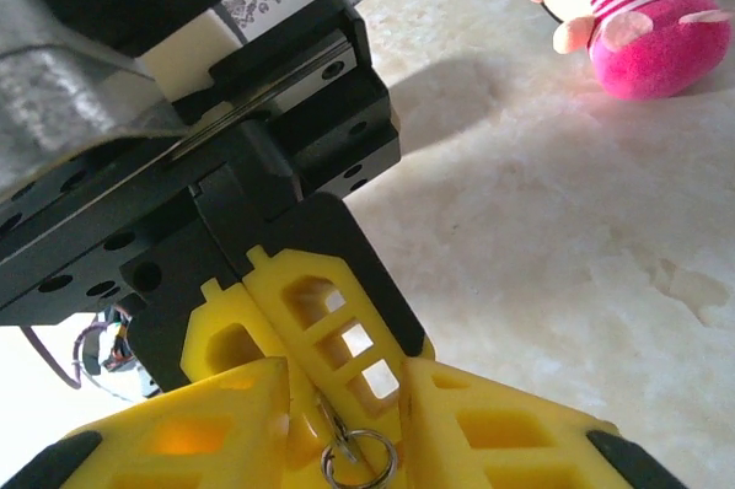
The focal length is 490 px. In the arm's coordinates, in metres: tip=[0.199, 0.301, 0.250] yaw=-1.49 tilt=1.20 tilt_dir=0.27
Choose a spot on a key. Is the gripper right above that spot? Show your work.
Key: at (333, 422)
Spot straight below the gripper: (345, 381)
Offset right in the picture ≈ -0.005 m
Offset up in the picture ≈ -0.006 m
Picture right, in the arm's axes = (cos(yaw), sin(yaw)) = (cos(-1.49), sin(-1.49)) = (0.081, -0.997)
Picture up, in the arm's axes = (-sin(yaw), cos(yaw)) = (0.997, 0.081)
Move = offset right · picture right + offset up · picture up = -0.005 · (0.081, -0.997) + (-0.006) · (0.997, 0.081) = (-0.006, 0.004) m
Target = tip + move = (0.199, 0.301) + (-0.006, 0.004) = (0.193, 0.305) m
Length of the move = √((-0.006)² + 0.004²) = 0.007 m
Lined up (within 0.02 m)? 0.007 < 0.02, so yes
